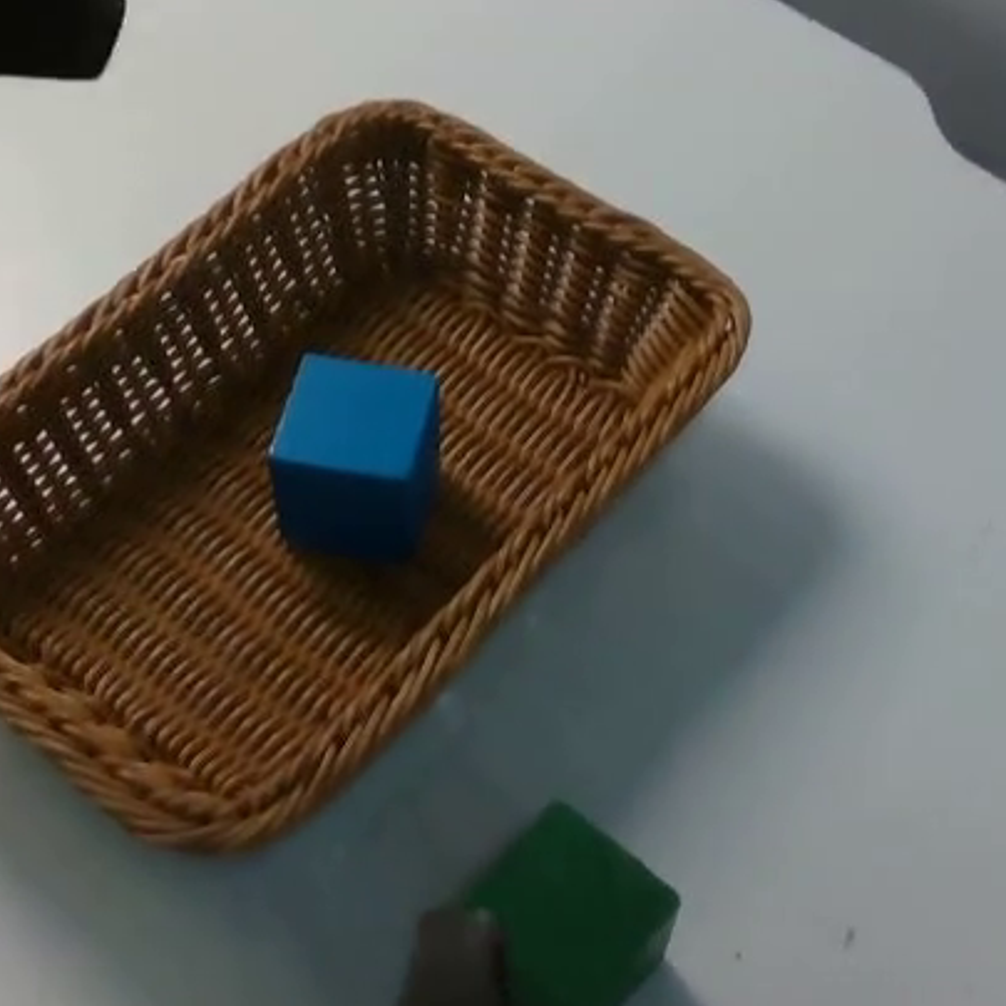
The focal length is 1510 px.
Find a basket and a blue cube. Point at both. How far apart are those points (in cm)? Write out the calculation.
Basket: at (224, 806), depth ≈ 44.6 cm
Blue cube: at (351, 453), depth ≈ 52.4 cm
Offset across the image ≈ 11.8 cm
Depth offset = 52.4 - 44.6 = 7.8 cm
Straight-line distance = √(offset across the image² + depth offset²) = √(11.8² + 7.8²) = 14.1 cm
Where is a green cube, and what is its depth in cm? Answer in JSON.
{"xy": [575, 922], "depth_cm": 44.6}
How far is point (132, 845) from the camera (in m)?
0.517
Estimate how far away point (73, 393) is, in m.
0.557
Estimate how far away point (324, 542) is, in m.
0.562
